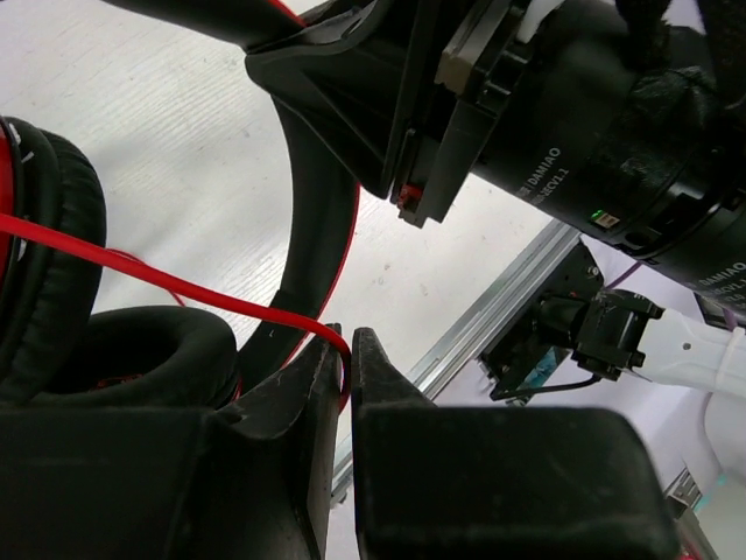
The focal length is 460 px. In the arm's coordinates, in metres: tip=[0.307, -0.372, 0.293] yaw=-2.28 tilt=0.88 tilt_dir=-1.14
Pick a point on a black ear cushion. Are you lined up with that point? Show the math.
Black ear cushion: pixel (129, 351)
Where the gripper would land if lowered vertically: (277, 302)
Offset right in the image: about -0.066 m
Offset up in the image: about -0.012 m
Image right, in the arm's axes = (cos(yaw), sin(yaw)) = (cos(-2.28), sin(-2.28)) = (-0.651, -0.759)
Image up, in the arm's axes = (-sin(yaw), cos(yaw)) = (0.759, -0.651)
Move = offset right * image right + offset up * image up = -0.066 * (-0.651, -0.759) + (-0.012) * (0.759, -0.651) = (0.034, 0.058) m
Goal = tip + move = (0.307, -0.372) + (0.034, 0.058) = (0.341, -0.314) m
Length of the move = sqrt(0.034^2 + 0.058^2) = 0.067 m
Lined up (within 0.02 m)? 0.067 >= 0.02, so no
